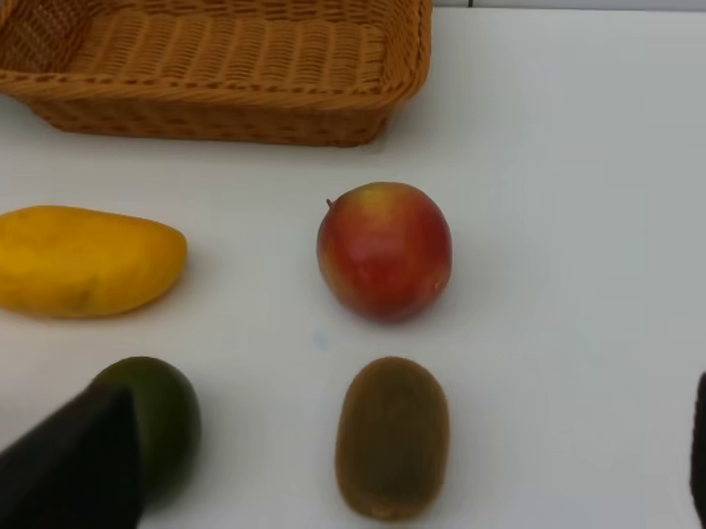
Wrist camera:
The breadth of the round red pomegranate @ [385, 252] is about 73 mm.
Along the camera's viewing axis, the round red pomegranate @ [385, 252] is 413 mm out.
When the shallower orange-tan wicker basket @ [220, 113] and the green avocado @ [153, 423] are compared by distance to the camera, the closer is the green avocado.
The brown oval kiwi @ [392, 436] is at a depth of 368 mm.
